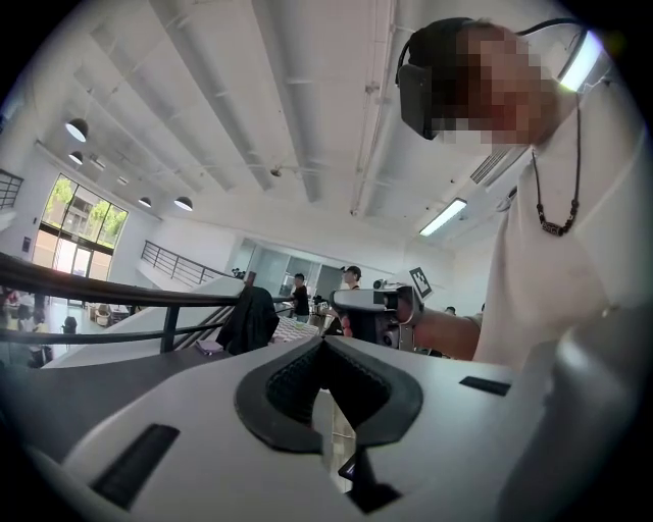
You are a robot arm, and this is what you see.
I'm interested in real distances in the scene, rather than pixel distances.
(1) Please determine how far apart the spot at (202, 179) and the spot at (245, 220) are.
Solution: approximately 197 cm
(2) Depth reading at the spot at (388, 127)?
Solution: approximately 137 cm
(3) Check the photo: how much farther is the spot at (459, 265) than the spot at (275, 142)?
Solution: approximately 53 cm
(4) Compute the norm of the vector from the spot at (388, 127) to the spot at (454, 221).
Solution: approximately 223 cm
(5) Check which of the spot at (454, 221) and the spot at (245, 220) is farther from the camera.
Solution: the spot at (245, 220)
